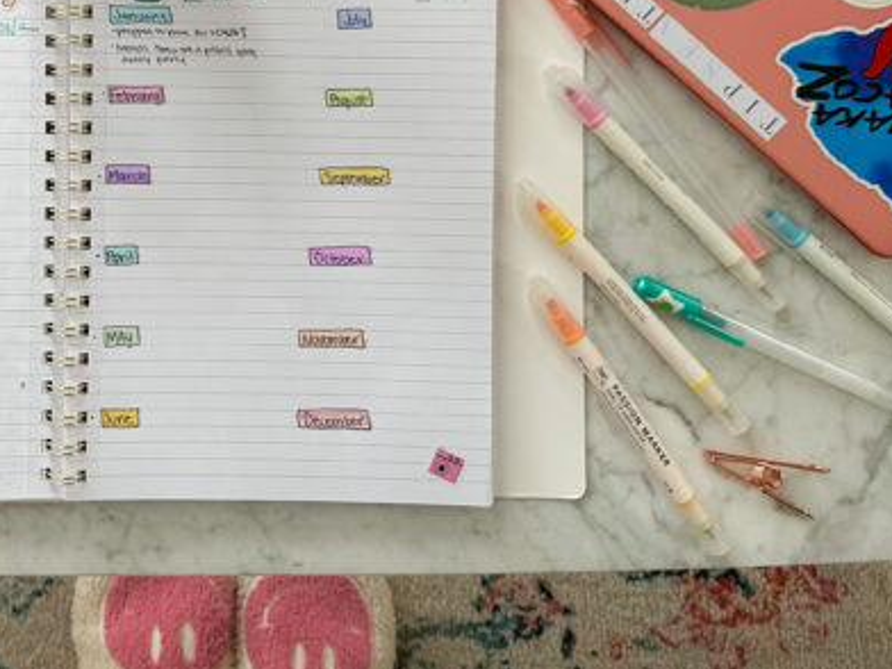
In this picture, how far from the camera is the pastel highlighter pen at pixel <624, 410>? I need it in mm. Roughly is fine.

645

How long would a straight line from the teal pen at pixel <786, 353> to the pastel highlighter pen at pixel <624, 410> be? I need it in mm. Roughly is fine.

74

Is the teal pen at pixel <786, 353> less than 300 mm away from where the picture was taken?

Nope.

How far is it from the open spiral notebook at pixel <60, 230> over to pixel <180, 203>? I need it in mm. Roughly is fine.

52

What's the depth to the open spiral notebook at pixel <60, 230>? I need it in mm. Roughly is fine.

640

In the actual world, pixel <149, 460> is how far from pixel <647, 164>? I need it in mm. Roughly is fine.

243

